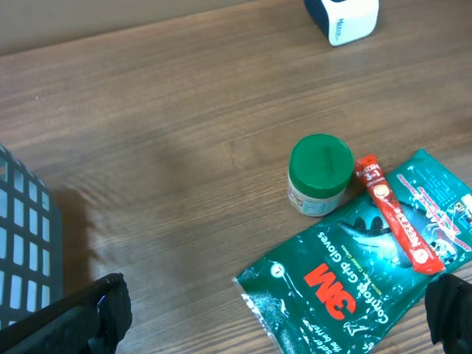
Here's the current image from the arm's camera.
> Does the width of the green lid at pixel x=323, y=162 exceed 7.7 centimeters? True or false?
false
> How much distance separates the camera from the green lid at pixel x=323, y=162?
Estimated at 32.7 centimeters.
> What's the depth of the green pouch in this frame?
32.0 centimeters, roughly.
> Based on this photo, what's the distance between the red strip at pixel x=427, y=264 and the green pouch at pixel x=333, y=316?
11.6 centimeters
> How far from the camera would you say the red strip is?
I'd say 34.2 centimeters.
